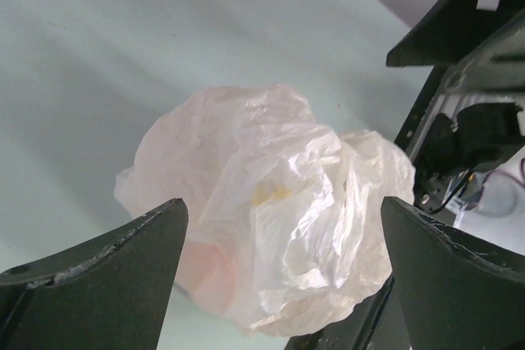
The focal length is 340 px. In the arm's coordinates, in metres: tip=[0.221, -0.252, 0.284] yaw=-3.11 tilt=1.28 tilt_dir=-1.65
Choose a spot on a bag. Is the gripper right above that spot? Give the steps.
Bag: pixel (265, 200)
Spot straight below the gripper: (232, 240)
Error right in the picture ≈ 0.014 m
Error up in the picture ≈ 0.022 m
Picture right, in the arm's axes = (cos(yaw), sin(yaw)) = (cos(-3.11), sin(-3.11)) = (-1.000, -0.032)
Picture up, in the arm's axes = (-sin(yaw), cos(yaw)) = (0.032, -1.000)
Move = error right * picture right + error up * picture up = 0.014 * (-1.000, -0.032) + 0.022 * (0.032, -1.000) = (-0.013, -0.022) m
Goal = tip + move = (0.221, -0.252) + (-0.013, -0.022) = (0.208, -0.274) m
Distance to move = sqrt((-0.013)^2 + (-0.022)^2) = 0.026 m
Lined up (within 0.02 m)? 0.026 >= 0.02, so no
